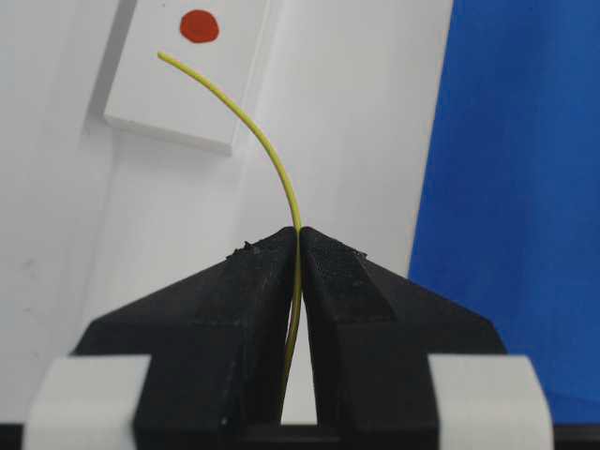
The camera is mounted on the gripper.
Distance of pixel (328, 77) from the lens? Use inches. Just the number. 11.0
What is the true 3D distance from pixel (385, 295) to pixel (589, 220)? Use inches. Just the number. 9.1
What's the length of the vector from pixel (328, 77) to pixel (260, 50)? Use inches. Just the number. 1.4
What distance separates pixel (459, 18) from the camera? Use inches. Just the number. 11.7
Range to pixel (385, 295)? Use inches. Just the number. 3.7
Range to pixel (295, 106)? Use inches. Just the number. 10.9
